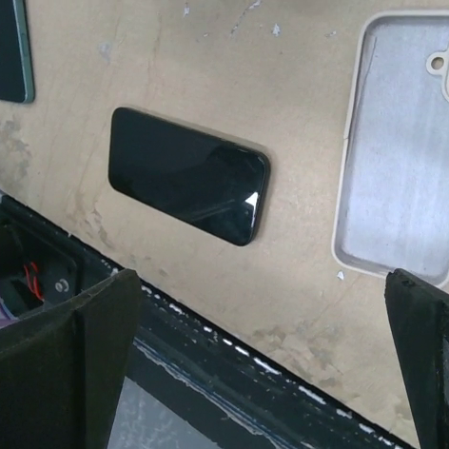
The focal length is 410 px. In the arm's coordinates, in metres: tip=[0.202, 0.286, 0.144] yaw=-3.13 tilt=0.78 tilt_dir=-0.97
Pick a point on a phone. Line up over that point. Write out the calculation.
Phone: pixel (183, 170)
Spot straight below the gripper: (366, 208)
Gap right in the image ≈ -0.138 m
Gap up in the image ≈ 0.018 m
Image right, in the arm's axes = (cos(yaw), sin(yaw)) = (cos(-3.13), sin(-3.13)) = (-1.000, -0.012)
Image up, in the arm's axes = (-sin(yaw), cos(yaw)) = (0.012, -1.000)
Move = gap right × image right + gap up × image up = -0.138 × (-1.000, -0.012) + 0.018 × (0.012, -1.000) = (0.138, -0.016) m
Goal = tip + move = (0.202, 0.286) + (0.138, -0.016) = (0.340, 0.270) m
Distance to move = √(0.138² + (-0.016)²) = 0.139 m
Lined up before the move (within 0.02 m)? 0.139 ≥ 0.02, so no
